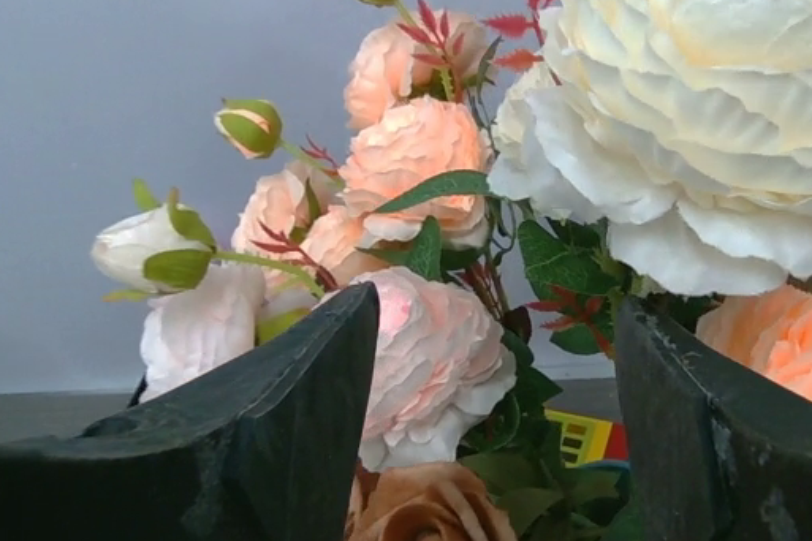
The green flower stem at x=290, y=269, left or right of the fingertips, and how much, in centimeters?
7.5 to the left
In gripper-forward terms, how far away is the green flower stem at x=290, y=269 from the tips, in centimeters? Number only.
6.3
